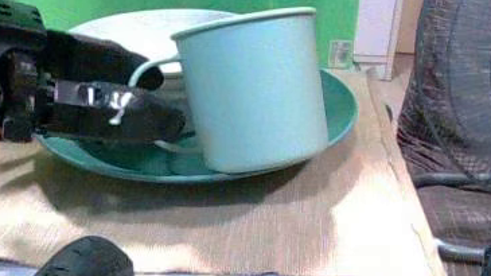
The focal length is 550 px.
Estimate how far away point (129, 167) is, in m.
0.351
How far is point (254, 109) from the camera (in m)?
0.279
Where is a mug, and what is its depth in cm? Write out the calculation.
Location: (250, 65)
Endpoints: (219, 20), (239, 172)
Size in the image = sqrt((239 - 219)**2 + (172 - 20)**2) = 153 px
Physical size ~ 7.6 cm
Distance = focal length * physical size / size in the image = 550 * 7.6 / 153 = 27.3 cm
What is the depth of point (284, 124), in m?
0.285
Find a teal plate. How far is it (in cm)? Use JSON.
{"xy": [82, 155], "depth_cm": 33.6}
